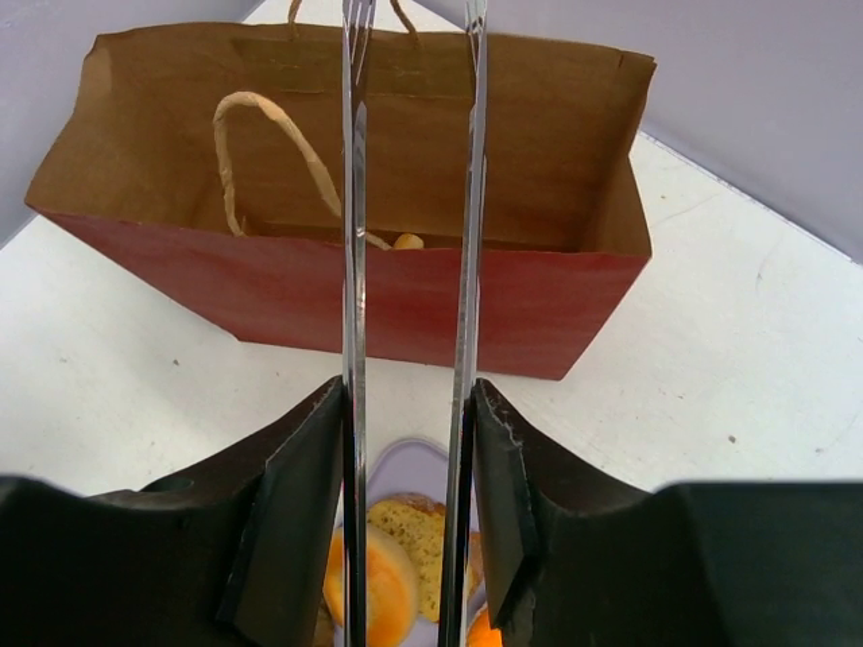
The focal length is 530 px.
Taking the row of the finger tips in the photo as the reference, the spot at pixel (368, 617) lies below it.
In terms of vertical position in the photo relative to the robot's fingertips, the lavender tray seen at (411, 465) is further down.
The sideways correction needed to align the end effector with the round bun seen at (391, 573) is 0.024 m left.
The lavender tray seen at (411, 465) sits 0.346 m from the gripper's fingertips.
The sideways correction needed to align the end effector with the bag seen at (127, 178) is 0.186 m left.
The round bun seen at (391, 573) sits 0.396 m from the camera.
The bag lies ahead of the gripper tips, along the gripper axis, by 0.198 m.
